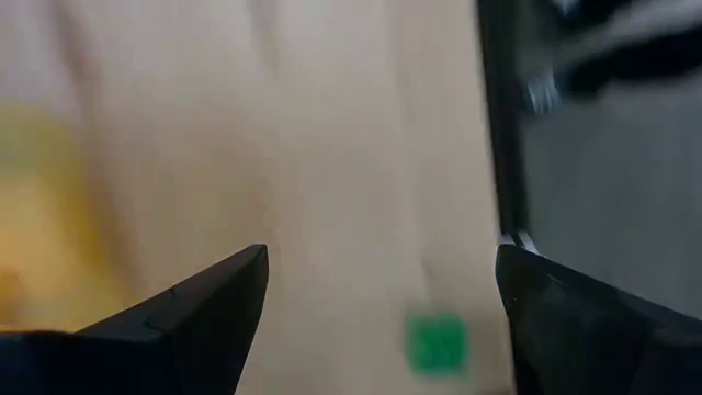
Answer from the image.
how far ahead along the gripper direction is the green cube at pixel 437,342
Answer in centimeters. It's 9.9 cm.
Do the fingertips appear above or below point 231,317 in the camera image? In the camera image, the fingertips are above point 231,317.
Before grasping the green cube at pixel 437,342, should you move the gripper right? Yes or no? Yes
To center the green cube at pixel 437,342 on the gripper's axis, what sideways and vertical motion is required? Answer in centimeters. Shift 4.7 cm to the right and 12.0 cm down.
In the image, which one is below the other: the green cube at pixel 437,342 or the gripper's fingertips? The green cube at pixel 437,342 appears below the gripper's fingertips in the image.
